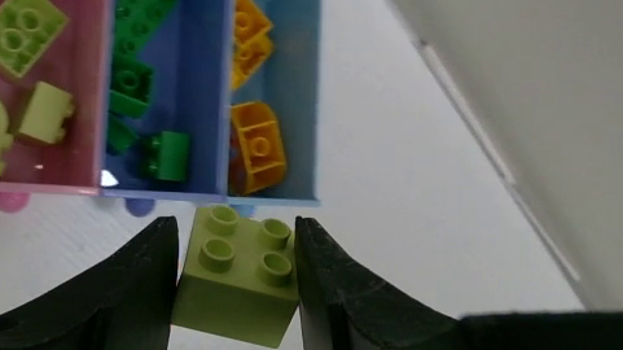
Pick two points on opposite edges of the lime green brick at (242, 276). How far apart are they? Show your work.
Real size ~ 3.4 cm
Opposite edges: (229, 337), (255, 219)
Apparent size = sqrt((255 - 229)**2 + (337 - 219)**2) = 121 px
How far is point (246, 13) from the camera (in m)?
0.355
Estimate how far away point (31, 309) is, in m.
0.083
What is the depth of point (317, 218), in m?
0.439
